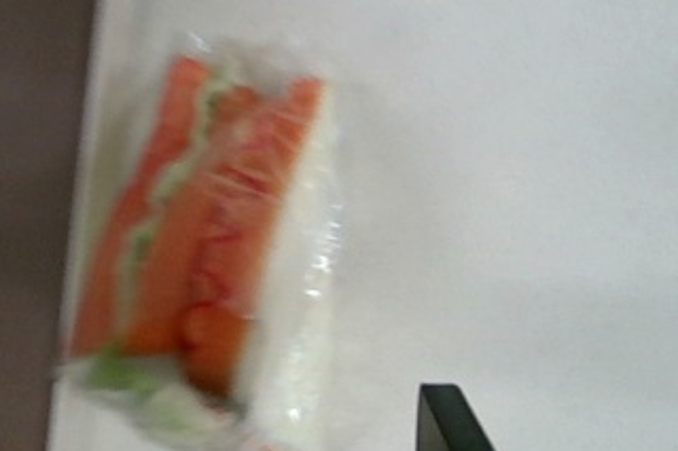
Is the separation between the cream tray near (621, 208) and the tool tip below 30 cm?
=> Yes.
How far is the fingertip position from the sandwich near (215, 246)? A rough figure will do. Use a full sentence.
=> Distance from the claw tips to the sandwich near (215, 246) is estimated at 8 cm.
